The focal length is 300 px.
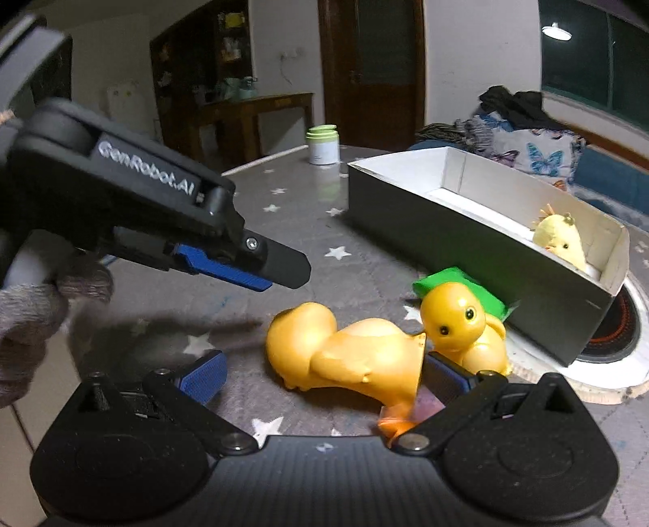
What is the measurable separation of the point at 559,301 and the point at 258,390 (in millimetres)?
212

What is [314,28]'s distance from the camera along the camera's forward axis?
1802 mm

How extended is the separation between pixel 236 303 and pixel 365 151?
1.786 feet

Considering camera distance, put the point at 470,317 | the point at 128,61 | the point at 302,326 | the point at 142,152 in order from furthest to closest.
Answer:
the point at 128,61, the point at 302,326, the point at 470,317, the point at 142,152

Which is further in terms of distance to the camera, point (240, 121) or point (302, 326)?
point (240, 121)

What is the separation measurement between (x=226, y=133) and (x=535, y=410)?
4.017 metres

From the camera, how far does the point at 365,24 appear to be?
175.0 centimetres

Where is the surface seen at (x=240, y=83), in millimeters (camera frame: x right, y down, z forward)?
(-688, -1629, 2029)

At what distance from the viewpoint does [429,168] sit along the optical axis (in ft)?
1.261

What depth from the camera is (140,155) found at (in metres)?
0.077

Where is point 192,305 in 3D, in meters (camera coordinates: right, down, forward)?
(-0.114, 0.022, 0.245)

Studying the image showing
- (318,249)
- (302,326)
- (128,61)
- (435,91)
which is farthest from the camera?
(128,61)

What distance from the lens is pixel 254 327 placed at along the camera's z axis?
22.1cm

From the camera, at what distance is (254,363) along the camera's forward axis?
0.637 ft

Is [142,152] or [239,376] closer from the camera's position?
[142,152]

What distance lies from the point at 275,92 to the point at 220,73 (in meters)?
0.946

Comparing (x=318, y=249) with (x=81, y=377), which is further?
(x=318, y=249)

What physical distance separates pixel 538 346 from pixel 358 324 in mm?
153

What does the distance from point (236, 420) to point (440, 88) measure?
2.161 metres

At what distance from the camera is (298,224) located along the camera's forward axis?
35.4cm

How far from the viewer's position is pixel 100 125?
2.50 inches

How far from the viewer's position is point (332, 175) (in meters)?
0.504

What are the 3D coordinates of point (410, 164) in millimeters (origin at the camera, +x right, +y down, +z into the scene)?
(111, -151, 359)
